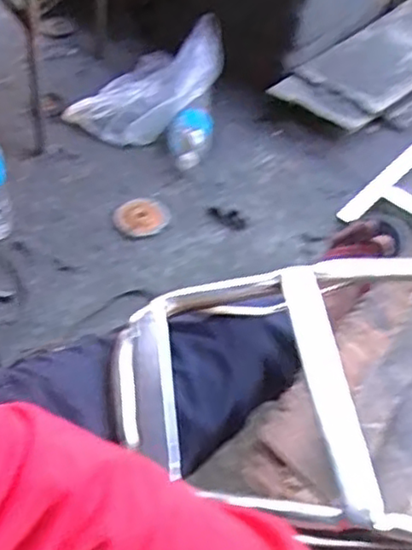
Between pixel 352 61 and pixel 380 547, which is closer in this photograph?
pixel 380 547

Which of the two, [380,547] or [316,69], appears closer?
[380,547]

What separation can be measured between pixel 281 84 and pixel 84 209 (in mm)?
501

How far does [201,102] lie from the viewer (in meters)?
1.395

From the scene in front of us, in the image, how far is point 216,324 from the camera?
0.612m

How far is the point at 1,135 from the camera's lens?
1404mm

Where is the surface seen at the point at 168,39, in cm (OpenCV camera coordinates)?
(-9.0, -57.0, 156.2)

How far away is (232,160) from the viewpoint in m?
1.373

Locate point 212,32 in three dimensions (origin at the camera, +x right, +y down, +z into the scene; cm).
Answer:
(1.5, -50.1, 133.4)

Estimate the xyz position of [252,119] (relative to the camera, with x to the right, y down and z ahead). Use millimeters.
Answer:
(100, -341, 1438)

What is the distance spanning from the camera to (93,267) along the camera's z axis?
3.879 ft

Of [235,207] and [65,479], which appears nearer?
[65,479]

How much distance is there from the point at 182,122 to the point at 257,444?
0.877 metres

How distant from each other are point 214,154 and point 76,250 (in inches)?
14.95

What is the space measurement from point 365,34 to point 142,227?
74.3 centimetres

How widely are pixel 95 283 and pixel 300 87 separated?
0.603m

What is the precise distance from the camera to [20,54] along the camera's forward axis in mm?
1475

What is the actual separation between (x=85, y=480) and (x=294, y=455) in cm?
31.2

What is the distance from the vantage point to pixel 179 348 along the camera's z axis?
57.3 centimetres

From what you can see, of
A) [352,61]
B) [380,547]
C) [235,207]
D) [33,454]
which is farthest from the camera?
[352,61]

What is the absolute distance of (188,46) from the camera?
134.3cm

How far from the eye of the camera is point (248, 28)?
147.7 centimetres

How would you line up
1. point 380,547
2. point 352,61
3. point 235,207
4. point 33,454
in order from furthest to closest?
point 352,61
point 235,207
point 380,547
point 33,454
